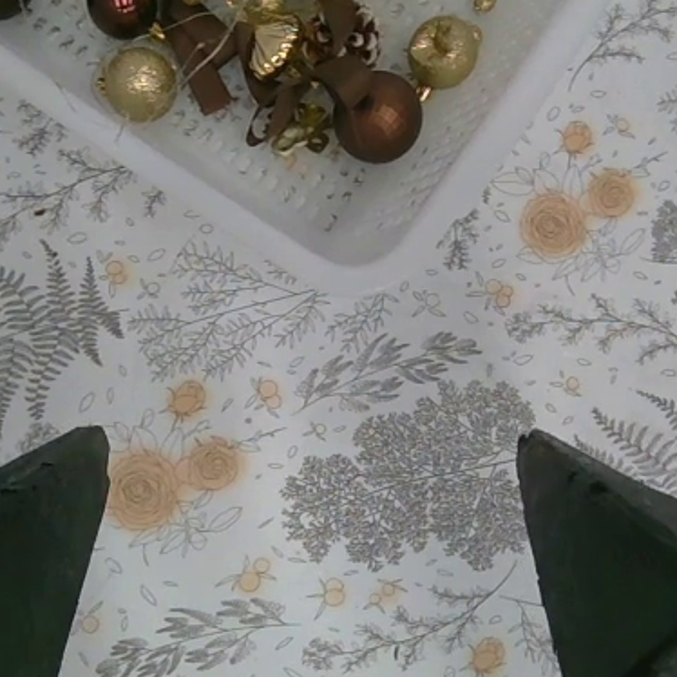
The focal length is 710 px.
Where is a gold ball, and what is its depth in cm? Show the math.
Location: (140, 84)
Endpoints: (100, 85), (176, 85)
Span in pixels = 176 - 100 = 76 px
Real span ≈ 3.9 cm
Depth = focal length × real span / span in pixels = 710 × 3.9 / 76 = 36.4 cm
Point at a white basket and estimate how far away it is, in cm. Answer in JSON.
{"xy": [344, 223], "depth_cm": 40.3}
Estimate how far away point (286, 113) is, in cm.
38.6
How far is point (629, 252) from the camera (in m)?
0.416
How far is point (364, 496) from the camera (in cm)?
39.6
